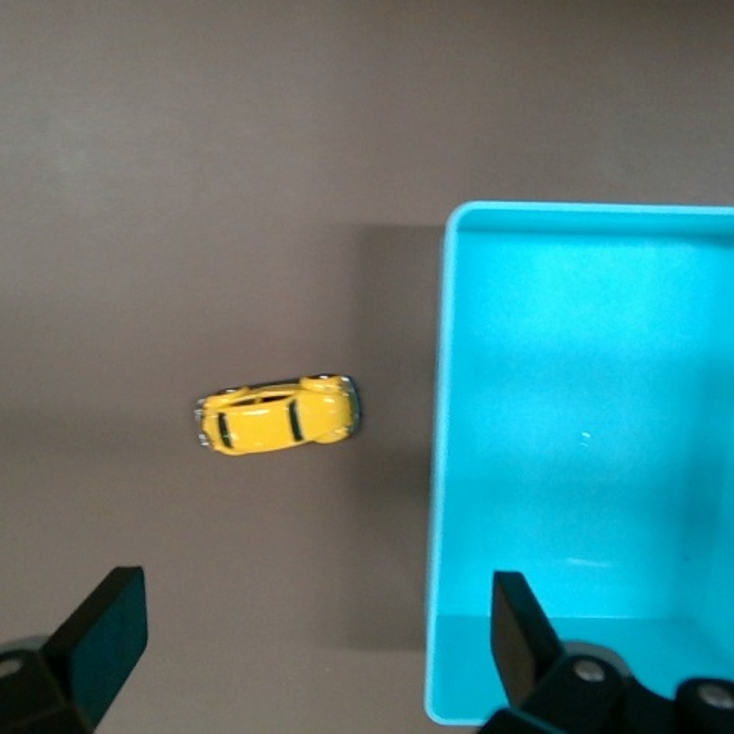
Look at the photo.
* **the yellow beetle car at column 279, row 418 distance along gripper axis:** 234 mm
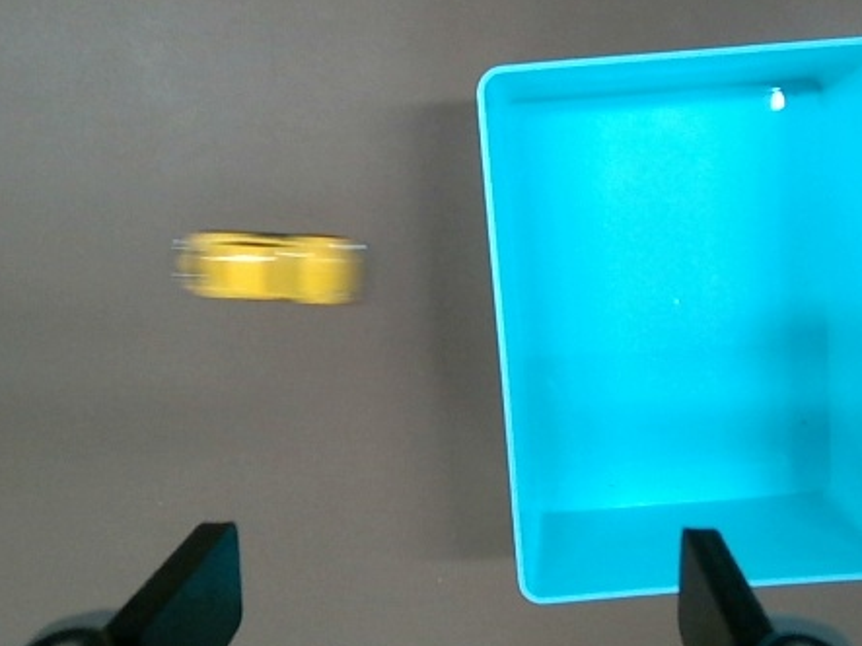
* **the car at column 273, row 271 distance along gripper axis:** 352 mm
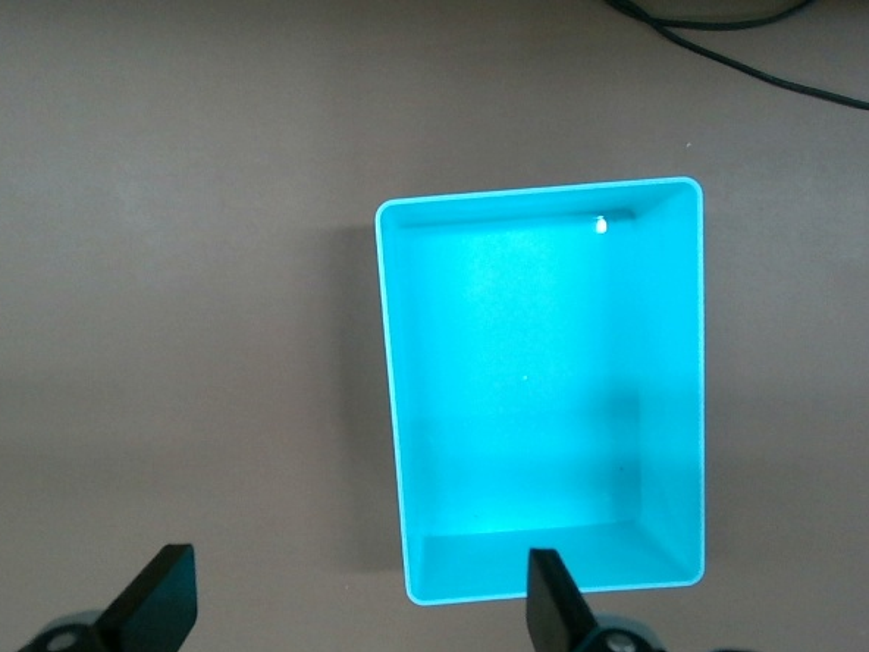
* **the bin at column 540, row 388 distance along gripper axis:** 363 mm
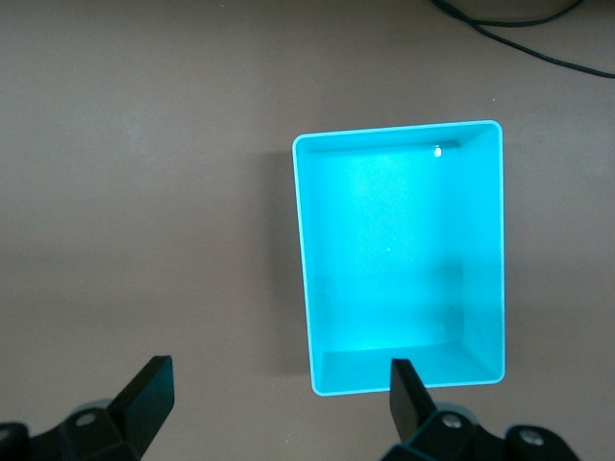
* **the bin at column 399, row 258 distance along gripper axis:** 370 mm
